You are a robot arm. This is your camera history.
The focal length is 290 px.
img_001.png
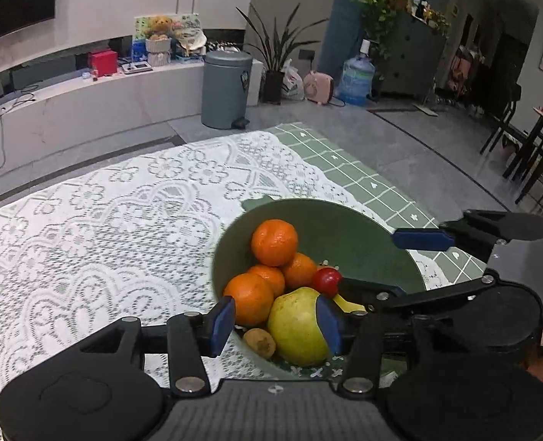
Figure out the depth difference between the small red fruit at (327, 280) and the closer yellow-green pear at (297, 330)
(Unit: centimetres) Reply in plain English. Approximately 4.5 centimeters.
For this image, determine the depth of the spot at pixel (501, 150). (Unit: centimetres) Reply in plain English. 240.6 centimeters.
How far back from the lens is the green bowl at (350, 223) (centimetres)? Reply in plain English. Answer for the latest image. Close to 30.7 centimeters.
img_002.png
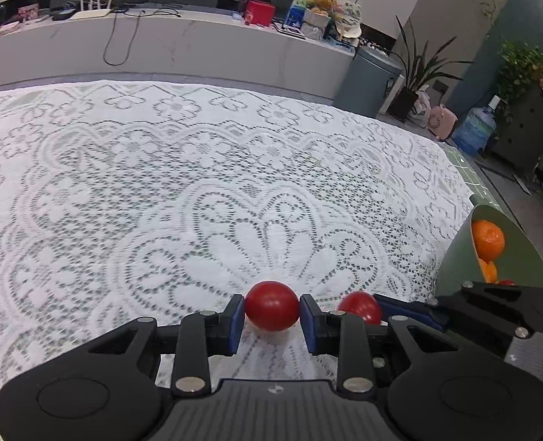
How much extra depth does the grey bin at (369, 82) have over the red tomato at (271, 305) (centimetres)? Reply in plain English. 110.9 centimeters.
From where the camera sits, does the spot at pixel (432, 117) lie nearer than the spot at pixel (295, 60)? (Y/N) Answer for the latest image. N
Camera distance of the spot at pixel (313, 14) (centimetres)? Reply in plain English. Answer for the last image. I'd estimate 124.2 centimeters.
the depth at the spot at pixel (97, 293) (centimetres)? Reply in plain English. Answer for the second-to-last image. The camera is 26.5 centimeters from the spot at pixel (97, 293).
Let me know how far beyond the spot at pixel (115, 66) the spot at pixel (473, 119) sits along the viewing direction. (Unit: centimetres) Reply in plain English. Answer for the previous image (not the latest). The spot at pixel (473, 119) sits 223.2 centimeters further back.
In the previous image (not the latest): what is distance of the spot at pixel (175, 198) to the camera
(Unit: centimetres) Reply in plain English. The spot at pixel (175, 198) sits about 39.8 centimeters away.
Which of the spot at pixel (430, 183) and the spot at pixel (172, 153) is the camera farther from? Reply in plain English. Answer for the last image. The spot at pixel (430, 183) is further.
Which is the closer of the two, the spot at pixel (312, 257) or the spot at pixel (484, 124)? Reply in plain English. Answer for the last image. The spot at pixel (312, 257) is in front.
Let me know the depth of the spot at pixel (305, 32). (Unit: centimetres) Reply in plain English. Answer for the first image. Its depth is about 184.9 centimeters.
